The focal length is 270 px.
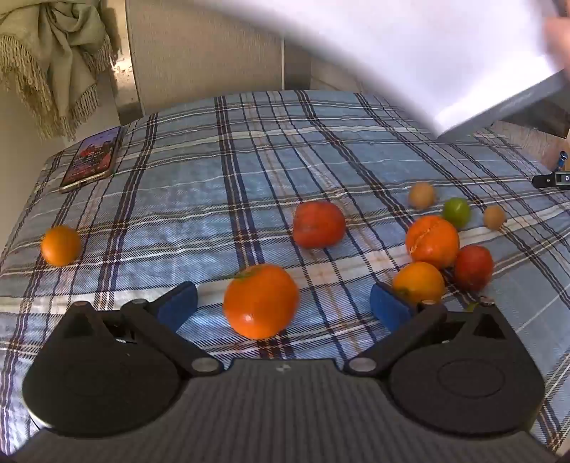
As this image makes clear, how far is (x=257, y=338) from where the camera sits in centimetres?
12.2

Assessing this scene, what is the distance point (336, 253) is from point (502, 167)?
1.078 ft

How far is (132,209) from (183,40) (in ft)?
1.188

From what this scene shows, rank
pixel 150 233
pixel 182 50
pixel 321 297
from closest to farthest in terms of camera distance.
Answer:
pixel 321 297 < pixel 150 233 < pixel 182 50

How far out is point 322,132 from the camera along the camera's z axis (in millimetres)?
326

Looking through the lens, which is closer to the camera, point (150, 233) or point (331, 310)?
point (331, 310)

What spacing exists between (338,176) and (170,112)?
28.4cm

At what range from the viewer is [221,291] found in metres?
0.154

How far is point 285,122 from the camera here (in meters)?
0.346

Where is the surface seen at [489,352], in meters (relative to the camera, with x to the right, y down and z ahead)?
(0.056, 0.035, 0.050)

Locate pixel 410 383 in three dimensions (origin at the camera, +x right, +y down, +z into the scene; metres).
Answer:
(0.028, 0.036, 0.046)

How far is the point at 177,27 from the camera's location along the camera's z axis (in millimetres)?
354

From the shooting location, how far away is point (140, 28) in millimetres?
331

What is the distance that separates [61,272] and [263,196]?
0.186 m

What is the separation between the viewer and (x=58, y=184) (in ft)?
0.837

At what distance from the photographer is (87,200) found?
224 millimetres

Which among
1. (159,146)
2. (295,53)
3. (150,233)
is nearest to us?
(150,233)

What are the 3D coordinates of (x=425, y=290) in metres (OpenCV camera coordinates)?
(0.076, 0.036, 0.125)

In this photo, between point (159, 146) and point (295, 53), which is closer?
point (159, 146)

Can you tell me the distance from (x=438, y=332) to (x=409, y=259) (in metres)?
0.100

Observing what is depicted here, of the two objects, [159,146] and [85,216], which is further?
[159,146]

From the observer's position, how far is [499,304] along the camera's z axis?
0.129 metres

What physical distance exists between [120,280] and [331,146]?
252 millimetres
